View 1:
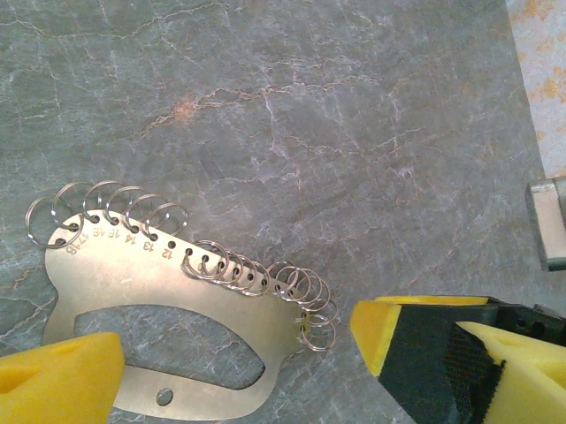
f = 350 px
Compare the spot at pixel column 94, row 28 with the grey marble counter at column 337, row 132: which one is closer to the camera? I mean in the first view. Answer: spot at pixel column 94, row 28
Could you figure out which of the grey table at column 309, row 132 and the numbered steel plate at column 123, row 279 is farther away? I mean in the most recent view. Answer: grey table
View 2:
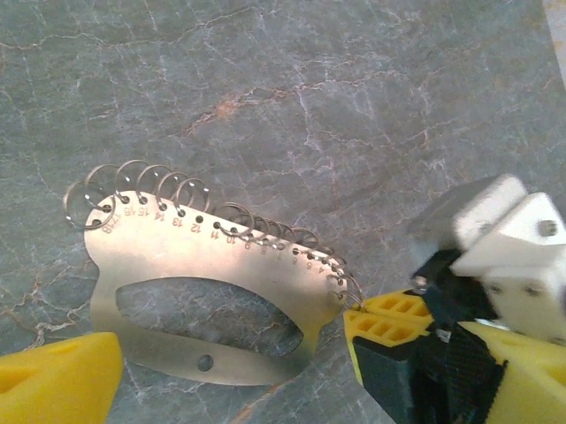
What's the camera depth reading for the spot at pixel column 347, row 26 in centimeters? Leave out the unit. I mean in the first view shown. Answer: 30.6
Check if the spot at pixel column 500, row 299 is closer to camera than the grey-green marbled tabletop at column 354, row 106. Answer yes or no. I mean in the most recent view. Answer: yes
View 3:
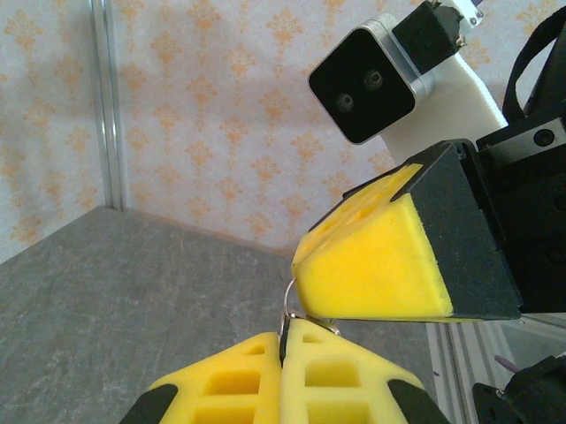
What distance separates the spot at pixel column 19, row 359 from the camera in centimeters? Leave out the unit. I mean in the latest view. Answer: 42.9
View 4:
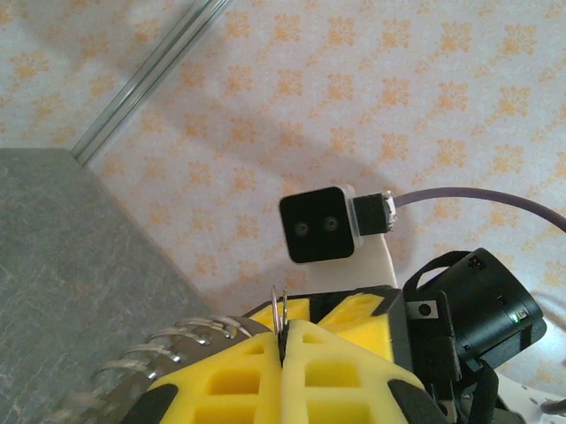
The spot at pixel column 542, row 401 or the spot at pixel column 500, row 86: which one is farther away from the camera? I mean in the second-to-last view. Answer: spot at pixel column 500, row 86
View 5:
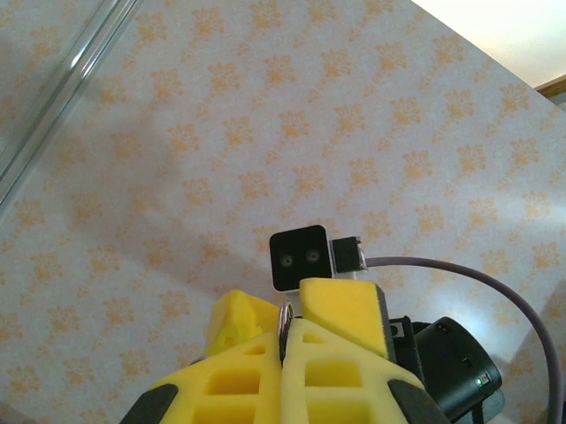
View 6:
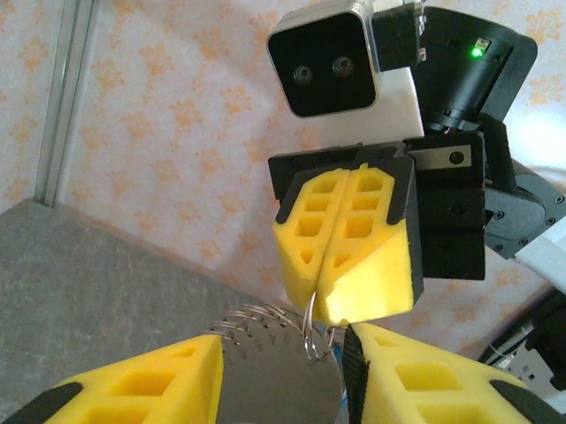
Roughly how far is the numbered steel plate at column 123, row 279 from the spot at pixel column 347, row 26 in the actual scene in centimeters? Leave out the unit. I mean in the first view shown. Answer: 27.7
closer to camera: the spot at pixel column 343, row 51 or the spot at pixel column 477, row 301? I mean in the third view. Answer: spot at pixel column 477, row 301
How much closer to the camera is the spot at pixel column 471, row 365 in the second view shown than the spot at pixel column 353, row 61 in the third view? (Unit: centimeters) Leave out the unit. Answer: 6.7
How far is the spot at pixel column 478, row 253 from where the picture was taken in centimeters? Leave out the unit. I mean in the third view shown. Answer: 10.5
